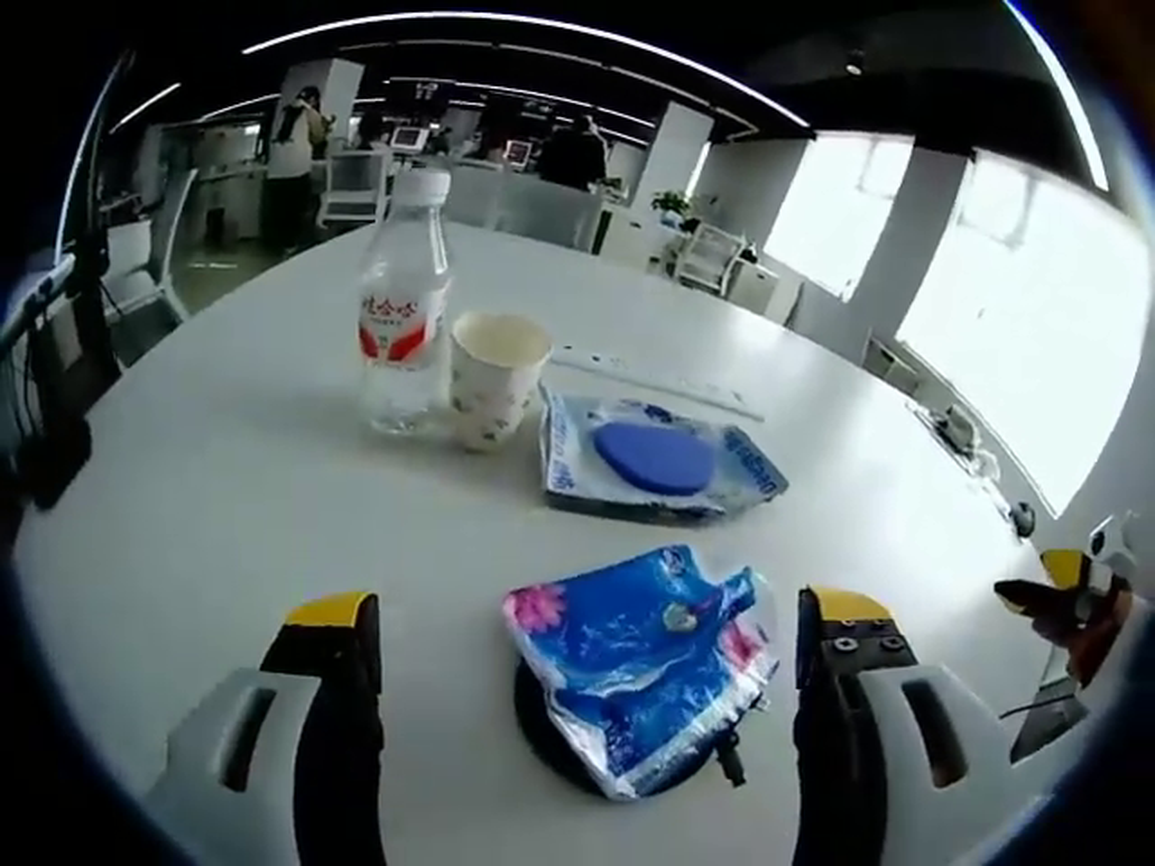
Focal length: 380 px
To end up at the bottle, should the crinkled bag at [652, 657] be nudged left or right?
left
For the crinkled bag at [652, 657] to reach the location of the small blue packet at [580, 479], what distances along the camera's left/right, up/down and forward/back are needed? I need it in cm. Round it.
left 3 / up 7 / forward 12
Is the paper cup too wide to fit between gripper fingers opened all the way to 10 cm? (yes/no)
no
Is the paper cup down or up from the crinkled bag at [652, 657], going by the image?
up
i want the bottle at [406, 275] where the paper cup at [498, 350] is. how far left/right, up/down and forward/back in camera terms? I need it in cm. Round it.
right 3 / down 3 / forward 9
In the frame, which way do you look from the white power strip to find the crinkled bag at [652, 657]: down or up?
down
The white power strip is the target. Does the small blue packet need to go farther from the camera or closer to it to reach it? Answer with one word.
farther
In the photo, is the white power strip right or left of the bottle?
right
